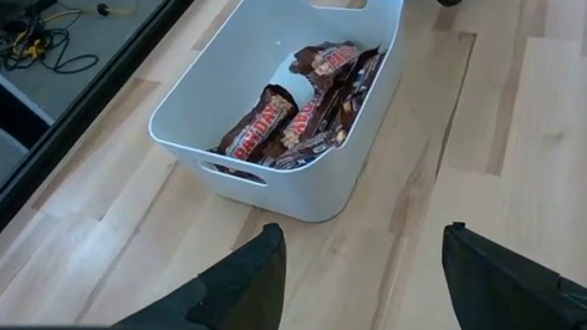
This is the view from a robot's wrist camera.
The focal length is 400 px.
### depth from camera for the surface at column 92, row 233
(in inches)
From the lens, the surface at column 92, row 233 is about 14.1 in away.

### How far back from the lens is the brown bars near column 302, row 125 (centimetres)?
Looking through the camera, the brown bars near column 302, row 125 is about 32.0 cm away.

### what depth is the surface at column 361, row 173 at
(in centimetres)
The z-distance from the camera to the surface at column 361, row 173 is 31.3 cm.

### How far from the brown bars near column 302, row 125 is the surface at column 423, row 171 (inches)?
The distance separating the surface at column 423, row 171 and the brown bars near column 302, row 125 is roughly 3.9 in.

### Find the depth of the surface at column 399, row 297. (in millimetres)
From the viewpoint of this photo, the surface at column 399, row 297 is 253 mm away.

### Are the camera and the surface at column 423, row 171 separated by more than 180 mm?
Yes.

